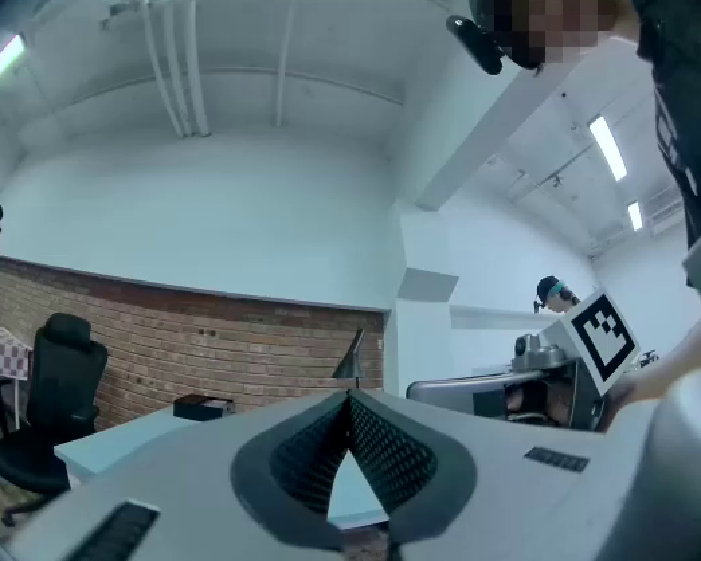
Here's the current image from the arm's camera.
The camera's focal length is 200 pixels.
From the viewpoint of this photo, the spot at pixel (258, 372) is 99.7 cm away.
The distance separating the spot at pixel (218, 302) and the spot at pixel (321, 104) is roughly 182.6 cm.
The distance between the lens and the spot at pixel (243, 385) is 94.8 cm.
The camera is separated from the spot at pixel (388, 165) by 175.3 cm.
Measured from the camera, the spot at pixel (321, 104) is 147.2 cm away.
